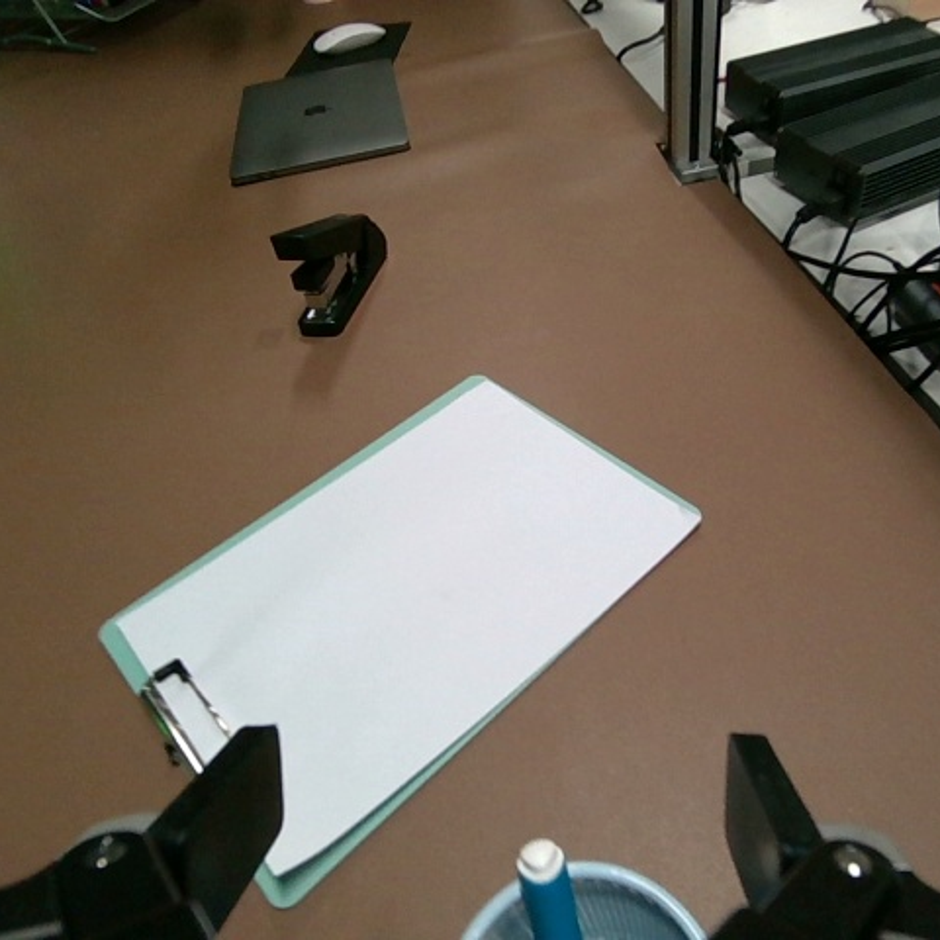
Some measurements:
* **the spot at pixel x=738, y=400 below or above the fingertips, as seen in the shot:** above
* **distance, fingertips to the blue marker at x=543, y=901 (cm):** 8.6
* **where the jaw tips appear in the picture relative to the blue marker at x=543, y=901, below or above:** above
